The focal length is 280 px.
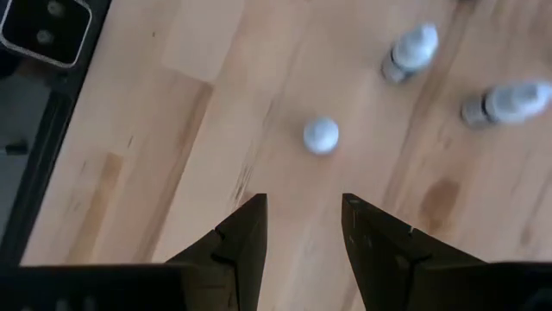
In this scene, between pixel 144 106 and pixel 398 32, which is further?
pixel 144 106

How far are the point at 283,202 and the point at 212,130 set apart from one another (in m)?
0.07

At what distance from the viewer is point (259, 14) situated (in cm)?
18.1

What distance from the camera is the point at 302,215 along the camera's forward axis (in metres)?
0.17

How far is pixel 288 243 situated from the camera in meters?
0.18

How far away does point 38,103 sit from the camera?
20.0 centimetres

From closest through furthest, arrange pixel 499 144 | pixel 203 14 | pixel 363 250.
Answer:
pixel 363 250
pixel 499 144
pixel 203 14

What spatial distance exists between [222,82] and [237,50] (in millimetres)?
23

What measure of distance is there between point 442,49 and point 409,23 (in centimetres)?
2.5

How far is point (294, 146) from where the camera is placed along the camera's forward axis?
0.18 m

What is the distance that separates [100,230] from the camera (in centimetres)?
19.6

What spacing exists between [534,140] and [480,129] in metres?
0.03

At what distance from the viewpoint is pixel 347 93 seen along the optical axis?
0.17 metres

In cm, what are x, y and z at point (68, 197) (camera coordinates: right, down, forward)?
(-15.4, 3.0, 20.0)

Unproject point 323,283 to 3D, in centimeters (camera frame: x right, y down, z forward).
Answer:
(2.7, 7.9, 17.3)

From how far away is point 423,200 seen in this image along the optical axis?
0.541 ft

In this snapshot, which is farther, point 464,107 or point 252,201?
point 464,107

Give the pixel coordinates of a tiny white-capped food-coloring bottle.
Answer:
(321, 136)
